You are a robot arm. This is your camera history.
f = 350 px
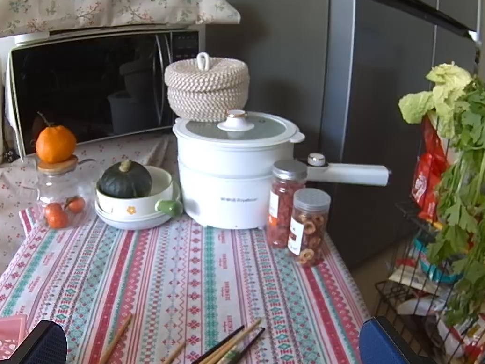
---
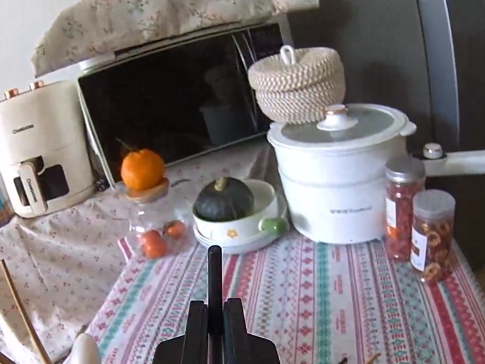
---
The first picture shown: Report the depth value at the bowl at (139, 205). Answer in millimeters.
620
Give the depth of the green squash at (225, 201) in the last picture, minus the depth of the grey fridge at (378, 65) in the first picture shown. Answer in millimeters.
-104
